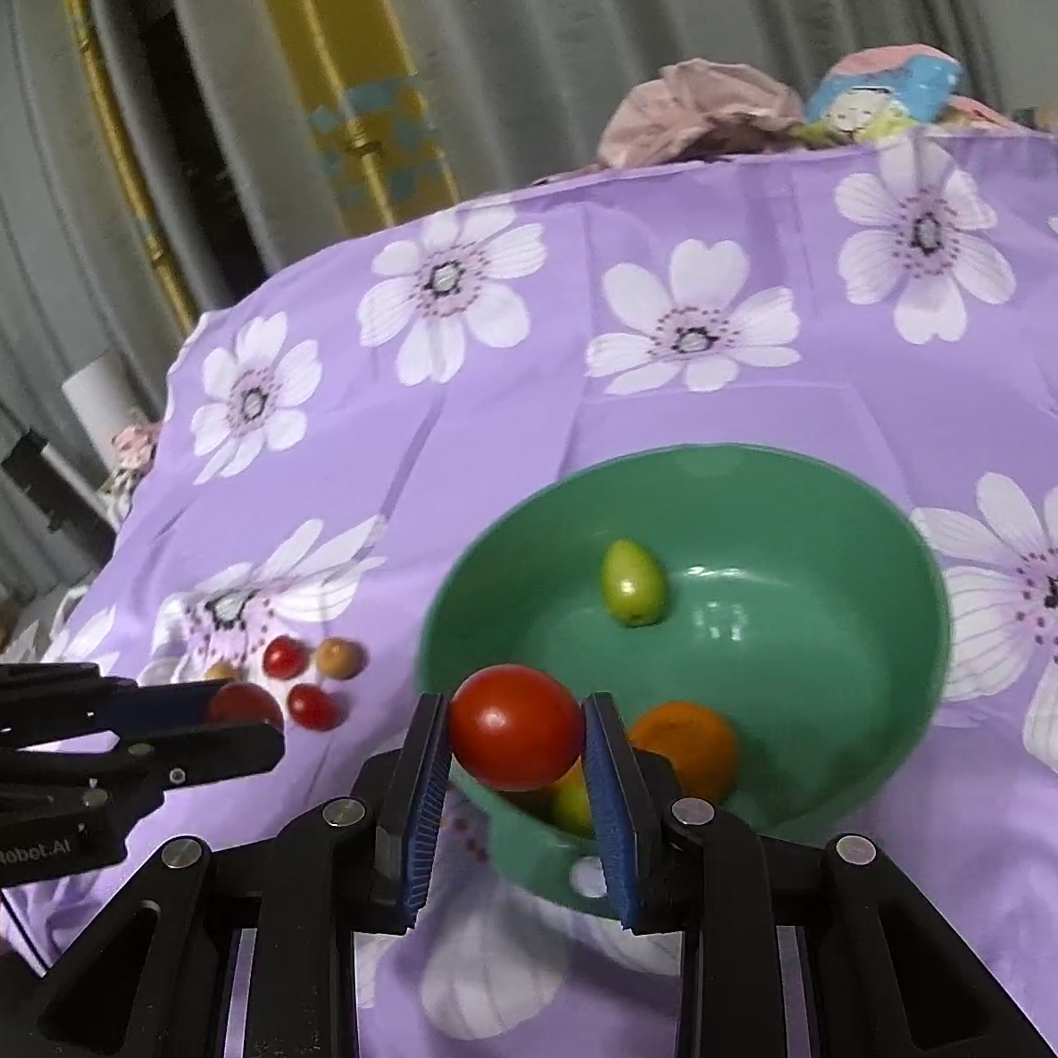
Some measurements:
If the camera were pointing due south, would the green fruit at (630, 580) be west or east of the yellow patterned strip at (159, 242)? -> West
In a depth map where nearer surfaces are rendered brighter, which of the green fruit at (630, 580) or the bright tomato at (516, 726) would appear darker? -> The green fruit
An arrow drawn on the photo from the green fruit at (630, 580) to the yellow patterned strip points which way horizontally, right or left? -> Left
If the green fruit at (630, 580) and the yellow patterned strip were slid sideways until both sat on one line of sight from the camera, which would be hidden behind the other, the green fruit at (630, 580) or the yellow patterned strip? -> The yellow patterned strip
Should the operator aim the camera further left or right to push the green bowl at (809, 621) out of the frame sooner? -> Left
